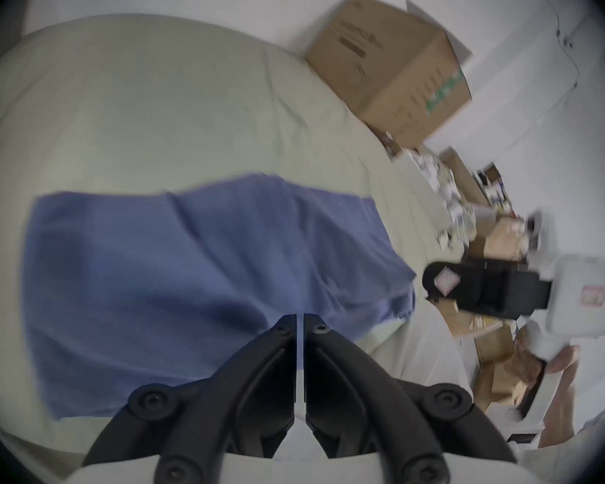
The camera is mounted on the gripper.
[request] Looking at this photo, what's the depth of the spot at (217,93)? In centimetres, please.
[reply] The camera is 26.9 cm from the spot at (217,93).
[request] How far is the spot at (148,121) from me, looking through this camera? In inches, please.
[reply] Somewhere near 6.9 in.
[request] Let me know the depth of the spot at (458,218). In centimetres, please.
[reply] I'd estimate 60.8 cm.
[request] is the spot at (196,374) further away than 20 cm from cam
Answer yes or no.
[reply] no
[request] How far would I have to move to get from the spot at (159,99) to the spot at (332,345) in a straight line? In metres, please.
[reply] Roughly 0.335 m.
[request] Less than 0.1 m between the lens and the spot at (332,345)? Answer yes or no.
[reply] yes
